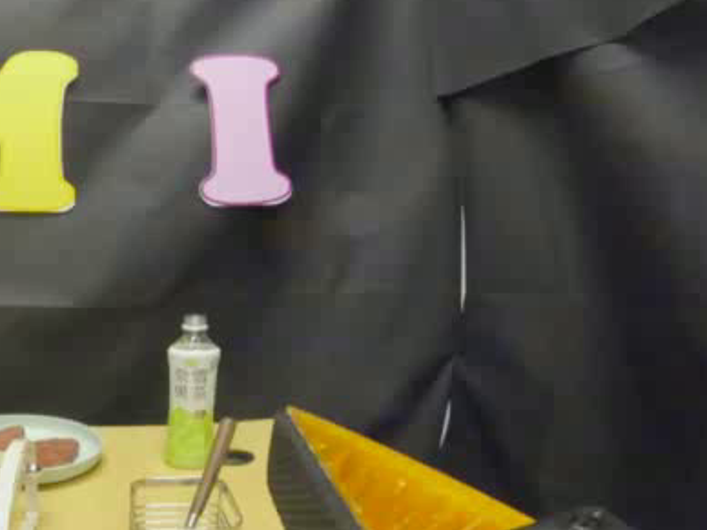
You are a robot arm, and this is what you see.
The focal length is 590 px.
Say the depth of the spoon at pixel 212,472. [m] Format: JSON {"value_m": 0.414}
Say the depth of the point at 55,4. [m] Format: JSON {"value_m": 0.832}
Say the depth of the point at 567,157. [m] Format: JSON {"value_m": 0.898}
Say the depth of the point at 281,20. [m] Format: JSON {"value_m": 1.025}
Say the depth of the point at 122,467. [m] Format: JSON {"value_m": 0.622}
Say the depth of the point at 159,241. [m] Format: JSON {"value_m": 0.934}
